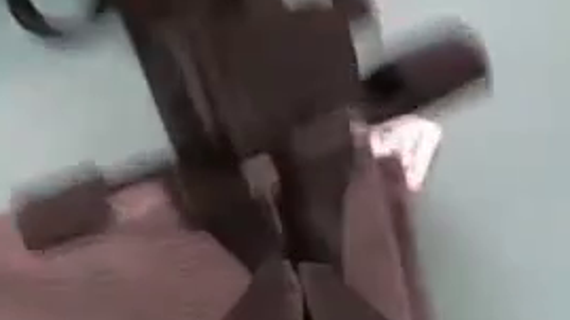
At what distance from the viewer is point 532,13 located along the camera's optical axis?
1.576 ft

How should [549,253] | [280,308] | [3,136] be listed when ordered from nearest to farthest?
[280,308]
[549,253]
[3,136]

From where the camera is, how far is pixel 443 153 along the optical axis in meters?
0.390

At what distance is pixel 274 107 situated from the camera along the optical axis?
222 millimetres

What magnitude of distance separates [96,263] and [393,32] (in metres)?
0.257

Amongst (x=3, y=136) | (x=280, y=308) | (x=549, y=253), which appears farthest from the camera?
(x=3, y=136)

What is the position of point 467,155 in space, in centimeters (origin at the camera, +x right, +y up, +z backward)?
(9.8, 0.2, -38.5)

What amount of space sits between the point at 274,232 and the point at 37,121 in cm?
28.5

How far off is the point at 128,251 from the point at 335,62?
19.9cm

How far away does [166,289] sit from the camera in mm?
348

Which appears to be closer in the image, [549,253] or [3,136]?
[549,253]

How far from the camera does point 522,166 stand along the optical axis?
14.70 inches

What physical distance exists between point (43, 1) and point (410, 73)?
408 millimetres

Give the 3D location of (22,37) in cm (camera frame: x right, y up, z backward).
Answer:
(-22.1, 10.3, -55.9)

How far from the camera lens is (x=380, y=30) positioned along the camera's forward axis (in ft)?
1.606

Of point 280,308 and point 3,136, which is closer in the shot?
point 280,308

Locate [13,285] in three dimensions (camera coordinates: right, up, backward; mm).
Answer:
(-150, -69, -365)

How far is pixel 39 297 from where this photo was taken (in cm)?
35.6

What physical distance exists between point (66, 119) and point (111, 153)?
2.31 inches

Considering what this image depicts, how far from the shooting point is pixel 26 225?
235 mm

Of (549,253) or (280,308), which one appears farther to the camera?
(549,253)

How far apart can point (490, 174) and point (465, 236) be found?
1.81 inches

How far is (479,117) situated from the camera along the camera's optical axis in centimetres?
40.9
